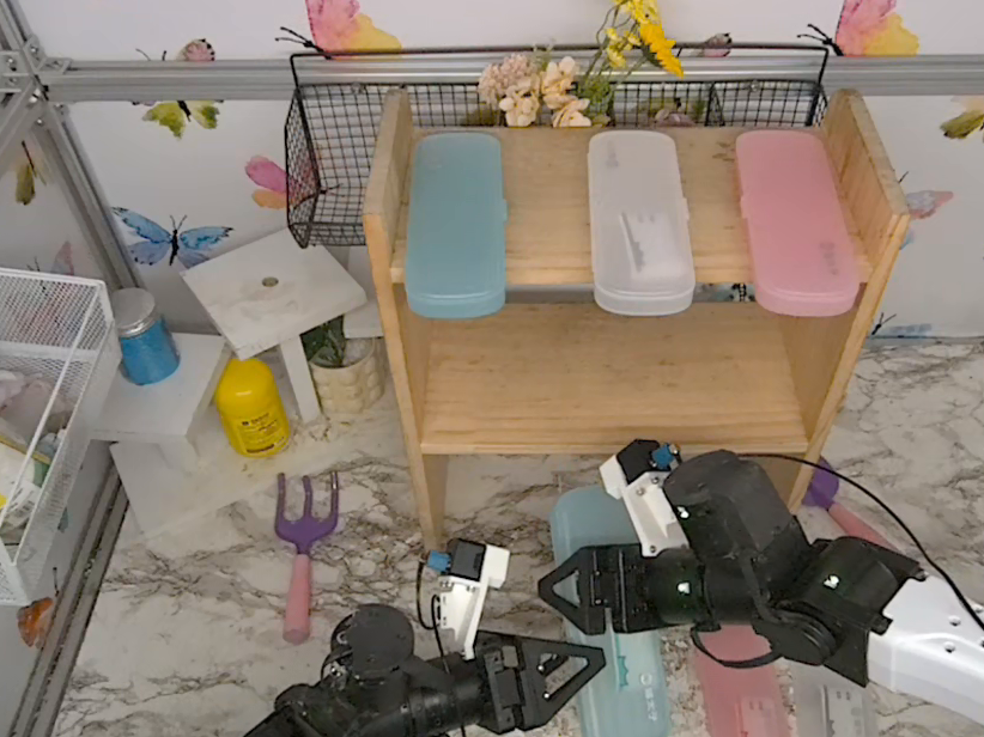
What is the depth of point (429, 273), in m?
0.689
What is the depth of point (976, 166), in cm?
105.3
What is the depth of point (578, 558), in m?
0.687
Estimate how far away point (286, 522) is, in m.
1.054
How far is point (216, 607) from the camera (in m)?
0.989
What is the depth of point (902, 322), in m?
1.256
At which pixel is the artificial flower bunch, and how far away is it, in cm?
(542, 89), 82.5 cm
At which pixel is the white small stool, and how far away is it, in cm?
(268, 291), 97.0 cm
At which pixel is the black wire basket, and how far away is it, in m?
(329, 127), 0.978 m
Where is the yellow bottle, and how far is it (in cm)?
(255, 414), 103.7 cm
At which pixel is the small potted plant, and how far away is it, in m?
(346, 373), 1.087 m
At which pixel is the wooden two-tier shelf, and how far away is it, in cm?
(508, 382), 91.0 cm
